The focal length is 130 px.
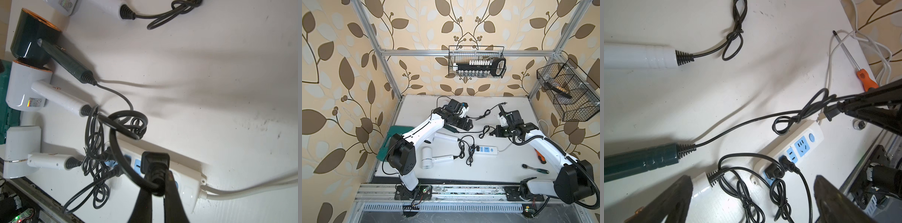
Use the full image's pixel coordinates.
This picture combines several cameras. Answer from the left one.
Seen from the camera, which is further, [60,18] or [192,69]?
[60,18]

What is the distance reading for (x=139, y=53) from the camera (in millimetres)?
245

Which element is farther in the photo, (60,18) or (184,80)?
(60,18)

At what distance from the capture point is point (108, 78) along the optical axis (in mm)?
275

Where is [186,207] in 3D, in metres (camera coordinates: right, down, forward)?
(0.056, 0.131, 0.182)

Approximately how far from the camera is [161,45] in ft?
0.746

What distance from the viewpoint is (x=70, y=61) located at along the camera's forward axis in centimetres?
28.3

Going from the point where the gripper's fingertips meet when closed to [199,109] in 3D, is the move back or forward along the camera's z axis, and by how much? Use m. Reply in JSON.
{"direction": "forward", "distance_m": 0.105}

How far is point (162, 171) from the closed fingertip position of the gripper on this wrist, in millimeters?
8

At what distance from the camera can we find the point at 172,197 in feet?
0.230

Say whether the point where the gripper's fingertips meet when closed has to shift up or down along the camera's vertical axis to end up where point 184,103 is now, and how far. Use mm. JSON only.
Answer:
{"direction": "up", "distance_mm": 62}

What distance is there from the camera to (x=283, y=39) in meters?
0.159

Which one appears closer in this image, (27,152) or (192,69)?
(192,69)

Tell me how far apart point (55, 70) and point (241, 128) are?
444 mm

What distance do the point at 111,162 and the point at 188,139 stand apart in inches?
5.65

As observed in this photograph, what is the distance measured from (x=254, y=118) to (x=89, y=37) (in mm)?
363

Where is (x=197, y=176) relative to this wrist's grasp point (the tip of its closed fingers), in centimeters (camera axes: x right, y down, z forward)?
(6.7, 4.2, 8.8)

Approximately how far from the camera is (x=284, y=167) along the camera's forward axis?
6.20 inches

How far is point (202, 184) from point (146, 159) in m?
0.139

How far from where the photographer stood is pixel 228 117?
0.184m

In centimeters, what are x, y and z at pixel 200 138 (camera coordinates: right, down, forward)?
(8.3, 4.0, 20.0)

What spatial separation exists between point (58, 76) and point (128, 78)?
225mm

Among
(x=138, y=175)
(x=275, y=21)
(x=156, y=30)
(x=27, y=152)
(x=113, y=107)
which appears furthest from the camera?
(x=27, y=152)

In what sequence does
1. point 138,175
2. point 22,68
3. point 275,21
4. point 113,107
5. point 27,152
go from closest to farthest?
point 138,175 < point 275,21 < point 113,107 < point 22,68 < point 27,152

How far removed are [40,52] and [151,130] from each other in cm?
33.6

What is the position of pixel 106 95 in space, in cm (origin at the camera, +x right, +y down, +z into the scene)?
(-9.0, -3.2, 27.6)

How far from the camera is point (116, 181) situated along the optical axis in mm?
268
